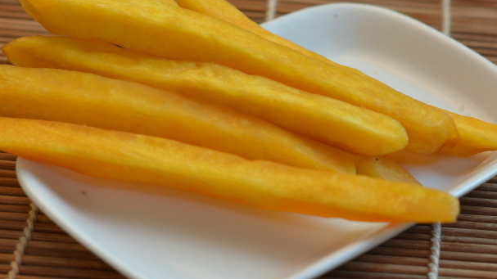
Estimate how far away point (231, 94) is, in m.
0.45
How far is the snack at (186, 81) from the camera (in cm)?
45.1
